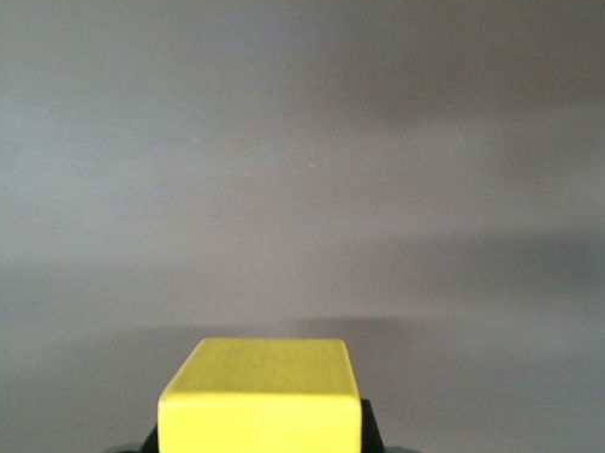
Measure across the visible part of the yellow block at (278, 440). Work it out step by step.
Physical size: about 5.2 cm
Edge pixels: (159, 440), (360, 440)
Size in pixels = 360 - 159 = 201 px
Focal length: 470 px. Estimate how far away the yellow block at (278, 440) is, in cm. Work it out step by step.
Depth = focal length * physical size / size in pixels = 470 * 5.2 / 201 = 12.2 cm
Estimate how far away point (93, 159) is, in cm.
22.6
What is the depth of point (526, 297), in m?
0.233
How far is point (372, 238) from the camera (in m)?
0.230
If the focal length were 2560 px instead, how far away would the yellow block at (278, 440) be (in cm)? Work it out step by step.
Depth = focal length * physical size / size in pixels = 2560 * 5.2 / 201 = 66.2 cm
